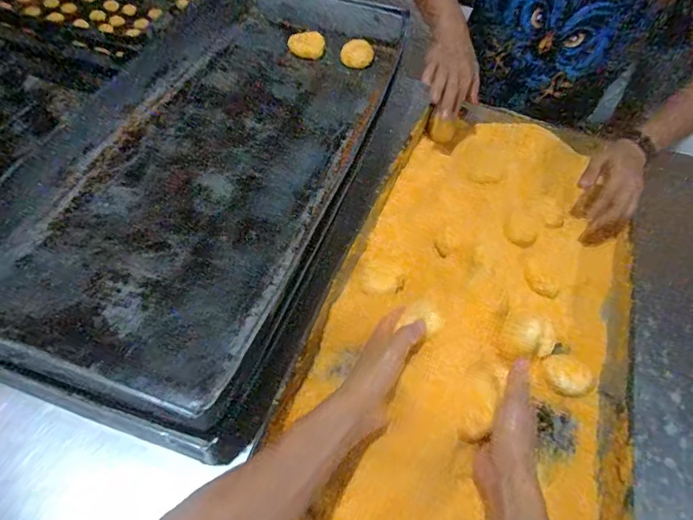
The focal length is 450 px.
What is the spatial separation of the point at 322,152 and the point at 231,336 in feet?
1.101

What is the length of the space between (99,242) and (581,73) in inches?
32.58

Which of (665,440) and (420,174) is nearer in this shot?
(665,440)

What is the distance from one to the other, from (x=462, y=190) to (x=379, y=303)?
25.1 centimetres

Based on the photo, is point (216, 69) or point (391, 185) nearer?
point (391, 185)

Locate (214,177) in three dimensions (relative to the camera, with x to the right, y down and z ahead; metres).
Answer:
(-0.197, -0.124, 0.670)

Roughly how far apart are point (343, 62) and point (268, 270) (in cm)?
47.8

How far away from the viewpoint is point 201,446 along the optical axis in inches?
18.18

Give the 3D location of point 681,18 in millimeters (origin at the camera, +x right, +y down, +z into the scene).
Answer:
(511, -368, 681)

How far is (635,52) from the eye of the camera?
0.736 m

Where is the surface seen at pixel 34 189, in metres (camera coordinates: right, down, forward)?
(-0.412, -0.094, 0.590)

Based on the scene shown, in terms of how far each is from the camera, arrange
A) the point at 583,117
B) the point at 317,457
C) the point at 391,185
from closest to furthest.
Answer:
the point at 317,457 → the point at 391,185 → the point at 583,117

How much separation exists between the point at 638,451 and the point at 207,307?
551 mm

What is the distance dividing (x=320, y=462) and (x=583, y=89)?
774 mm

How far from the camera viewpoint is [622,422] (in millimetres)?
500

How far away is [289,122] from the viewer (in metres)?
0.762

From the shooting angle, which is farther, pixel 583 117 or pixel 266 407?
pixel 583 117

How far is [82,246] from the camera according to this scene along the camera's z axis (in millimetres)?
575

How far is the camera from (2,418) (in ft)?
1.714

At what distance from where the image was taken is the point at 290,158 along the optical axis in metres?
0.706

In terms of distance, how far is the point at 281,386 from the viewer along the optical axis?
498 mm

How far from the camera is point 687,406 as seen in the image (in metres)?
0.579

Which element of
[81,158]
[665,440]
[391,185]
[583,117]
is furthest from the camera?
[583,117]
